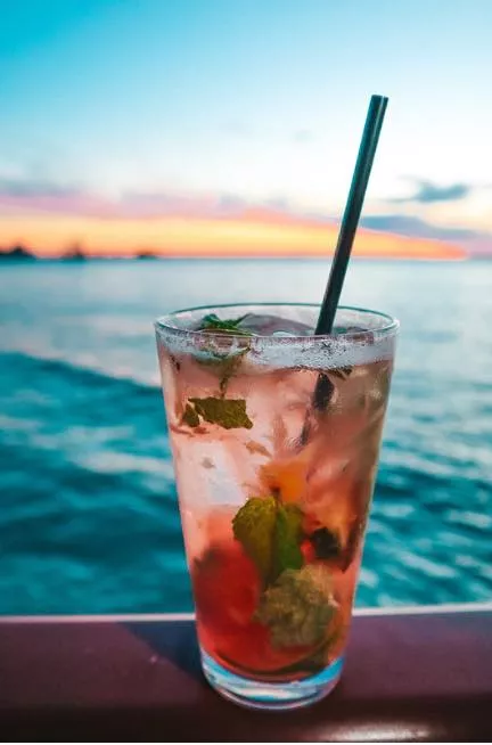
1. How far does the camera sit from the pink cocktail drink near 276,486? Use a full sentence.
The pink cocktail drink near 276,486 has a depth from the camera of 47.2 centimetres.
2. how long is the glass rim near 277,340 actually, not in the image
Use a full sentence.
The real-world length of the glass rim near 277,340 comes to approximately 9.1 centimetres.
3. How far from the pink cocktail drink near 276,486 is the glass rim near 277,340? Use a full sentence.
The real-world distance between the glass rim near 277,340 and the pink cocktail drink near 276,486 is approximately 5.5 centimetres.
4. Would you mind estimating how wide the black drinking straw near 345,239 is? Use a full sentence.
The estimated width of the black drinking straw near 345,239 is 0.5 centimetres.
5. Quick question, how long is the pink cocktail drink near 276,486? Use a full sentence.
The actual length of the pink cocktail drink near 276,486 is close to 14.8 centimetres.
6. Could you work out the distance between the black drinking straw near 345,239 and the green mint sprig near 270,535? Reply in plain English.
Straight-line distance, the black drinking straw near 345,239 to the green mint sprig near 270,535: 11.3 centimetres.
